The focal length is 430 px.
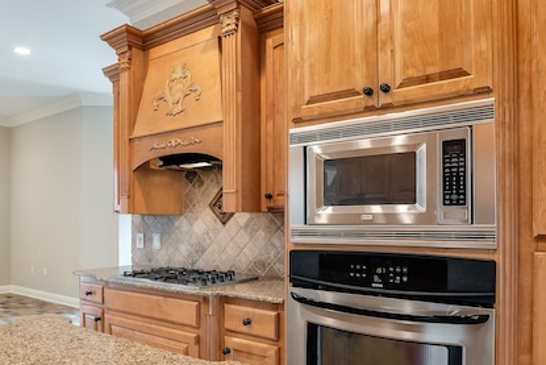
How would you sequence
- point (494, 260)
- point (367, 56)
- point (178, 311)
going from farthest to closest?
point (178, 311)
point (367, 56)
point (494, 260)

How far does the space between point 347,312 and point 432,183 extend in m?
0.59

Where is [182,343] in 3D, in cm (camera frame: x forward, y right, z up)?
(232, -51, -90)

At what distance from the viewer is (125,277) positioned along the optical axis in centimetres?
262

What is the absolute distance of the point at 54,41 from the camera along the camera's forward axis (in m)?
4.24

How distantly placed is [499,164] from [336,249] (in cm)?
66

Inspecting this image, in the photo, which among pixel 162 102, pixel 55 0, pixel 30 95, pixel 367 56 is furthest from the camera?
pixel 30 95

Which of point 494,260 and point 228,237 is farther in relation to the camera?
point 228,237

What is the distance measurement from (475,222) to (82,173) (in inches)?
220

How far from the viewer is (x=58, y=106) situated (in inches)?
250

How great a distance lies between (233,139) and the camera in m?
2.46

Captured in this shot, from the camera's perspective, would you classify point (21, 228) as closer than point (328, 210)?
No

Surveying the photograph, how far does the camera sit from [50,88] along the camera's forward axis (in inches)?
224

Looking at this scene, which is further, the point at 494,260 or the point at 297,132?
the point at 297,132

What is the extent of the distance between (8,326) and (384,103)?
156 centimetres

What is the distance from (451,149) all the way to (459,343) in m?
0.68

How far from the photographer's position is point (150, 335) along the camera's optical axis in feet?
8.08

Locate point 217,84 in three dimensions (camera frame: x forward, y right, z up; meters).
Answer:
(2.62, -0.34, 0.58)

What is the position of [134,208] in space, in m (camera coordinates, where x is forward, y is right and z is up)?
(2.98, -0.98, -0.19)

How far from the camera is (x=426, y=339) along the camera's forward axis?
1598 millimetres

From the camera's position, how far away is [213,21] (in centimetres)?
270

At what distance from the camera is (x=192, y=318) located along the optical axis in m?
2.29

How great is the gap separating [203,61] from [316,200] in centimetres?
133
